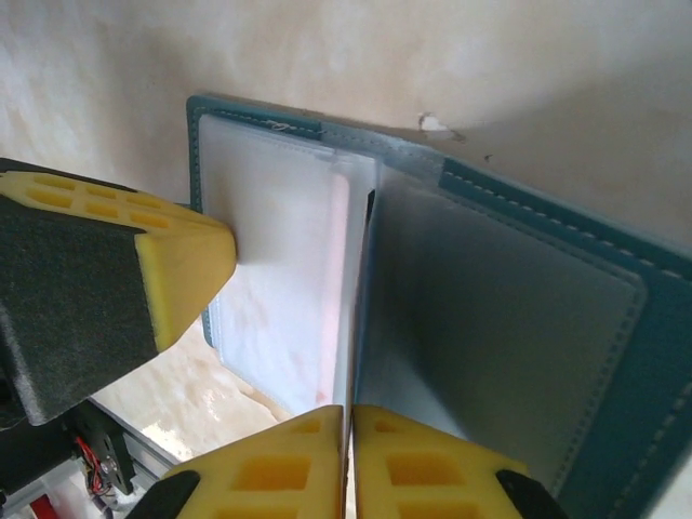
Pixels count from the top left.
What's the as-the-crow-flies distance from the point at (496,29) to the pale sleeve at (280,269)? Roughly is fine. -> They're about 9 cm apart.
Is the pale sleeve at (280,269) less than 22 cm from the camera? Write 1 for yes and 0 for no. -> 1
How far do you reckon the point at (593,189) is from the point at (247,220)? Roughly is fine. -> Looks like 10 cm.
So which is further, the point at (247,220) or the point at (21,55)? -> That would be the point at (21,55).
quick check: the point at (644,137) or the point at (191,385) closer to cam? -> The point at (644,137) is in front.
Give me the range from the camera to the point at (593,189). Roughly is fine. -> It's about 8 cm away.
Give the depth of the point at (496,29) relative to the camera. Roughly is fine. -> Maybe 8 cm.
